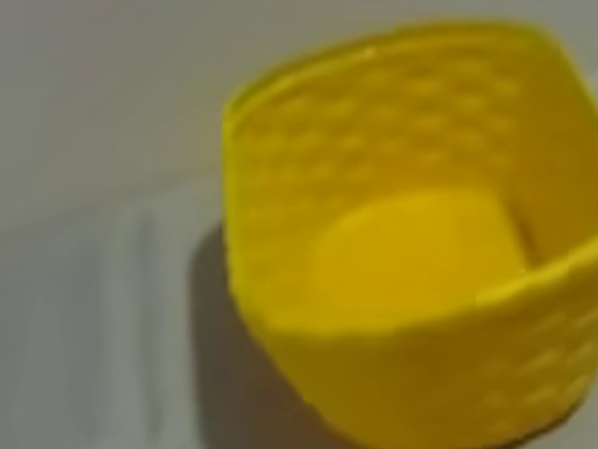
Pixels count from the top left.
Which is farther away in this picture, the spot at pixel (537, 58) or the spot at pixel (280, 25)? Answer: Seen from the camera, of the spot at pixel (537, 58) and the spot at pixel (280, 25) the further one is the spot at pixel (280, 25).
Kindly provide the distance between the spot at pixel (380, 279) and the basket @ (466, 366). Write None for anything that's not in the picture. Answer: The spot at pixel (380, 279) and the basket @ (466, 366) sit about 17.0 cm from each other.
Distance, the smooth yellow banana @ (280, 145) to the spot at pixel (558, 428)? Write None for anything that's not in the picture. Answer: None
Is the spot at pixel (98, 317) out past 100 cm from the camera? Write 1 for yes and 0 for no. Answer: 0
